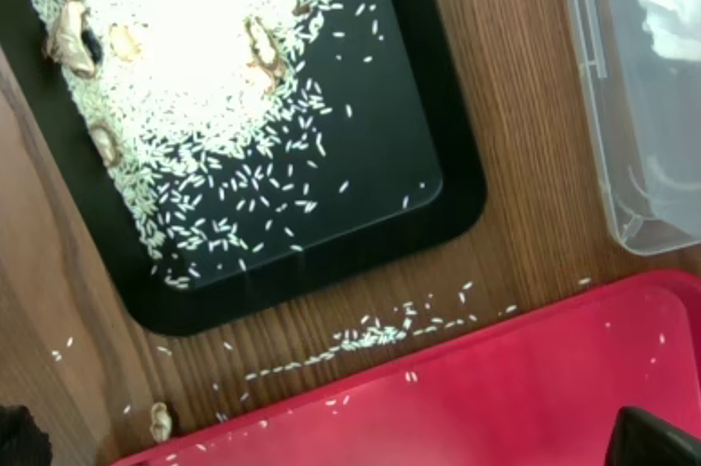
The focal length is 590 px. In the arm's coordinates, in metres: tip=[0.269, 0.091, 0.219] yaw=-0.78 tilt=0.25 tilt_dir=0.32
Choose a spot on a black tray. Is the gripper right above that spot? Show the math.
Black tray: at (401, 149)
Going straight down, the gripper lands at: (277, 194)
Offset right in the picture ≈ 0.067 m
Offset up in the picture ≈ 0.024 m
Picture right, in the arm's axes = (cos(yaw), sin(yaw)) = (cos(-0.78), sin(-0.78)) = (0.711, -0.703)
Picture up, in the arm's axes = (-sin(yaw), cos(yaw)) = (0.703, 0.711)
Move = offset right × picture right + offset up × picture up = 0.067 × (0.711, -0.703) + 0.024 × (0.703, 0.711) = (0.065, -0.030) m
New position = tip + move = (0.269, 0.091) + (0.065, -0.030) = (0.334, 0.061) m
Length of the move = √(0.065² + (-0.030)²) = 0.072 m
Lined up (within 0.02 m)? 0.072 ≥ 0.02, so no
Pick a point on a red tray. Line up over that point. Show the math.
Red tray: at (432, 456)
Going straight down, the gripper lands at: (277, 194)
Offset right in the picture ≈ 0.097 m
Offset up in the picture ≈ -0.170 m
Picture right, in the arm's axes = (cos(yaw), sin(yaw)) = (cos(-0.78), sin(-0.78)) = (0.711, -0.703)
Picture up, in the arm's axes = (-sin(yaw), cos(yaw)) = (0.703, 0.711)
Move = offset right × picture right + offset up × picture up = 0.097 × (0.711, -0.703) + (-0.170) × (0.703, 0.711) = (-0.051, -0.189) m
New position = tip + move = (0.269, 0.091) + (-0.051, -0.189) = (0.218, -0.098) m
Length of the move = √((-0.051)² + (-0.189)²) = 0.196 m
Lined up to begin with (within 0.02 m)? 0.196 ≥ 0.02, so no
